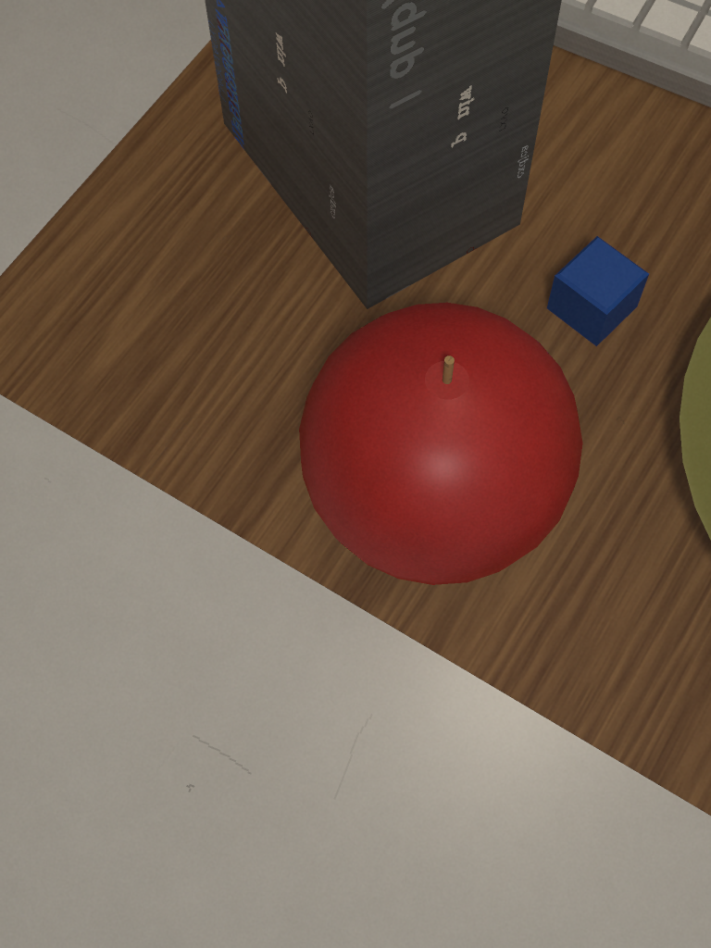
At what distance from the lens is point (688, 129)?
1.463 ft

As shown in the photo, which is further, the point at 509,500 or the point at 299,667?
the point at 299,667

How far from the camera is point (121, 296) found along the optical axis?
417 mm

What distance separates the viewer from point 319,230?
414mm

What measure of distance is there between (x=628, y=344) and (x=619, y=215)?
5.3 cm

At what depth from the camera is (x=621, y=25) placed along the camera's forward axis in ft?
1.473

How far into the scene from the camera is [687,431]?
36.9 centimetres

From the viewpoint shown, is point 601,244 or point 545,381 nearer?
point 545,381

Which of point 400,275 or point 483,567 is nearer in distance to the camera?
point 483,567

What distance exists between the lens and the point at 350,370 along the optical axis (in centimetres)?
32.7

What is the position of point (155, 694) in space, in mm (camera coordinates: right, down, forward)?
(-59, 65, 359)

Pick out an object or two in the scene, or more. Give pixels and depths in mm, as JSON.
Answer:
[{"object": "cube", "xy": [596, 291], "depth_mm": 391}]

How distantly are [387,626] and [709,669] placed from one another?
9.6 centimetres

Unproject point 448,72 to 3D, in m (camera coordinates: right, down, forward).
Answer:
(0.025, -0.109, 0.333)

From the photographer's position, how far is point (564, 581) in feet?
1.221

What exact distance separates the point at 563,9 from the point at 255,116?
12.9 cm

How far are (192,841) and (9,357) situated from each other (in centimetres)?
17.1

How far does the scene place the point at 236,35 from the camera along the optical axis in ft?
1.266
